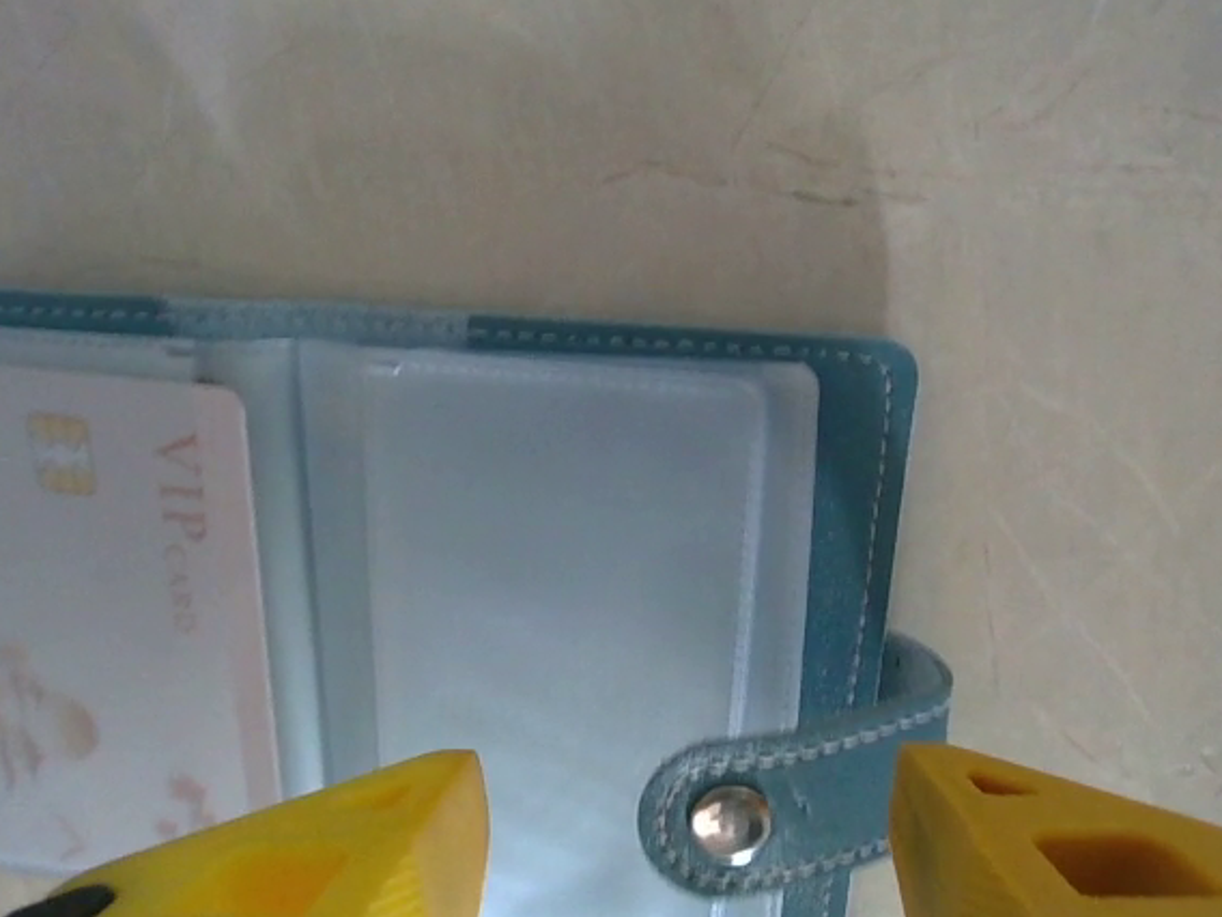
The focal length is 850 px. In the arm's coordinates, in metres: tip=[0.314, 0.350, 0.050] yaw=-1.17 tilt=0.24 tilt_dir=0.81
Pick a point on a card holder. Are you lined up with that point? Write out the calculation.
Card holder: at (584, 554)
Going straight down, the gripper lands at: (706, 659)
Error right in the image ≈ -0.018 m
Error up in the image ≈ 0.016 m
Image right, in the arm's axes = (cos(yaw), sin(yaw)) = (cos(-1.17), sin(-1.17)) = (0.390, -0.921)
Image up, in the arm's axes = (-sin(yaw), cos(yaw)) = (0.921, 0.390)
Move = error right · image right + error up · image up = -0.018 · (0.390, -0.921) + 0.016 · (0.921, 0.390) = (0.008, 0.023) m
Goal = tip + move = (0.314, 0.350) + (0.008, 0.023) = (0.322, 0.373) m
Distance to move = √(0.008² + 0.023²) = 0.024 m
Lined up (within 0.02 m)? 0.024 ≥ 0.02, so no
